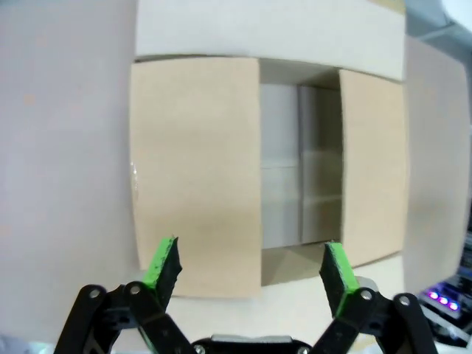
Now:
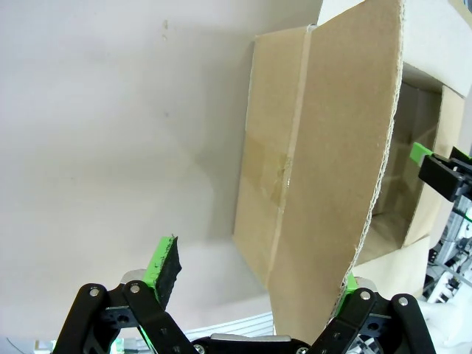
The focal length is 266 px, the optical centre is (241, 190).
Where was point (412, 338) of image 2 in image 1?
on the gripper
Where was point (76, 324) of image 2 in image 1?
on the gripper
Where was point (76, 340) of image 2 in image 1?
on the gripper
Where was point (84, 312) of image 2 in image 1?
on the gripper
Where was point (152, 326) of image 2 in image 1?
on the gripper
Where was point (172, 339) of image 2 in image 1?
on the gripper
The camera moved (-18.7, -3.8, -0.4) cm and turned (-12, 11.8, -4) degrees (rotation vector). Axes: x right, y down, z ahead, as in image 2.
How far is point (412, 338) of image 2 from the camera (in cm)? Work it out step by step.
Same point in image 1: it moves with the camera, so can't triangulate
Depth by eye ≈ 6.6 cm
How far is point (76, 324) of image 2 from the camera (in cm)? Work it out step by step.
Same point in image 1: it moves with the camera, so can't triangulate
Depth by eye ≈ 6.8 cm
